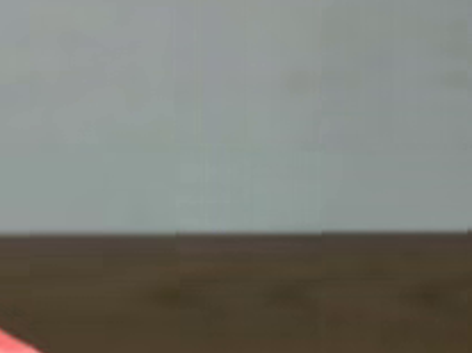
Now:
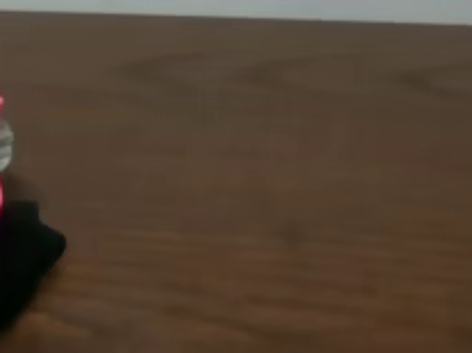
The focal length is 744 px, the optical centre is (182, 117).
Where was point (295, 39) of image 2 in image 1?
[314, 255]
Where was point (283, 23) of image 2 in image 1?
[303, 238]
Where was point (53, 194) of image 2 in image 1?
out of view
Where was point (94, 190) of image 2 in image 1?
out of view
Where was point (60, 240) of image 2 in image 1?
out of view
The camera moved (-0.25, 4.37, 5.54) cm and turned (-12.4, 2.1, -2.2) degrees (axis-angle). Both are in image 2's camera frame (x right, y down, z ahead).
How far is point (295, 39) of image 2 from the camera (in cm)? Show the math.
Same point in image 1: (314, 255)
Lens distortion: small
With the camera's turn undone = (314, 255) rotated by (12.4, -2.1, 2.2) degrees = (282, 96)
Parallax in y = 96 − 39 = 57 px
Pixels from centre = 96 − 117 = -21 px
Depth = (focal length × move down − pixels from centre × move ahead) / parallax = (744 × 4.37 − (-21) × 5.54) / 57 = (3251.28 − (-116.34)) / 57 = 3367.62 / 57 = 59.1 cm
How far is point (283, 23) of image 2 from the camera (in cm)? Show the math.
Same point in image 1: (303, 238)
Lens distortion: small
With the camera's turn undone = (303, 238) rotated by (12.4, -2.1, 2.2) degrees = (272, 80)
Parallax in y = 80 − 23 = 57 px
Pixels from centre = 80 − 117 = -37 px
Depth = (focal length × move down − pixels from centre × move ahead) / parallax = (744 × 4.37 − (-37) × 5.54) / 57 = (3251.28 − (-204.98)) / 57 = 3456.26 / 57 = 60.6 cm
